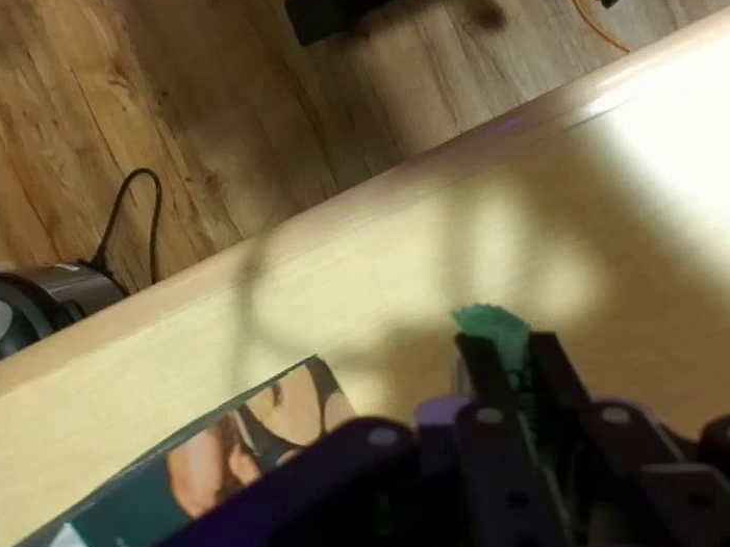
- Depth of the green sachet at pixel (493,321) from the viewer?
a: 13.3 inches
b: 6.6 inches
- b
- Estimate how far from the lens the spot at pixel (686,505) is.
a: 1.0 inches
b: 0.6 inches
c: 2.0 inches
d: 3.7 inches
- d
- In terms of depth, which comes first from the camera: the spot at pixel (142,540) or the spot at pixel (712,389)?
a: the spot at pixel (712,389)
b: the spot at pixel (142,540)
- b
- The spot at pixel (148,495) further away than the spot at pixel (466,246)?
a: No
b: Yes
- a
